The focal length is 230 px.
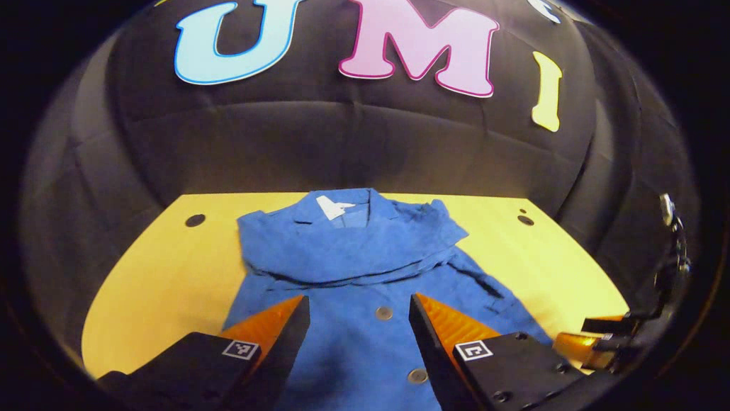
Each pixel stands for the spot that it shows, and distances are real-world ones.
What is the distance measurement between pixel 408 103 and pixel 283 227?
1.259 ft

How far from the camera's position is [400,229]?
40.1cm

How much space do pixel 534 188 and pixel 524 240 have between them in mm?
271

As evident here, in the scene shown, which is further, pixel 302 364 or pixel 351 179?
pixel 351 179

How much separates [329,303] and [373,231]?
0.564 ft

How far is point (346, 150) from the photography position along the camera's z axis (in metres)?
0.49

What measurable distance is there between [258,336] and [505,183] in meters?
0.69

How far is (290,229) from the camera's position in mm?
380

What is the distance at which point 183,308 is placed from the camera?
0.21 metres

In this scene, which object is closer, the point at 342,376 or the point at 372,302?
the point at 342,376

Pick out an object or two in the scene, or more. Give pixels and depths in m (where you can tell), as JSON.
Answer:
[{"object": "shirt", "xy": [358, 294], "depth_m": 0.272}, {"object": "desk", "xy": [153, 287]}]

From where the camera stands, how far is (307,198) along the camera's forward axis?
1.619 feet

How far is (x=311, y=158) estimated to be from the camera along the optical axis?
49.4 centimetres

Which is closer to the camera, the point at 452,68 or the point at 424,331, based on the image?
the point at 424,331

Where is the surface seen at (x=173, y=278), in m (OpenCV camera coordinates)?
(-0.324, 0.132, 0.261)

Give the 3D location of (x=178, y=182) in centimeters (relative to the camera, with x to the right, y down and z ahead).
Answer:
(-52.0, -8.6, 47.7)

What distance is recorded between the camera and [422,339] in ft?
0.33

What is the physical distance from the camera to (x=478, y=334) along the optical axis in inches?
3.17
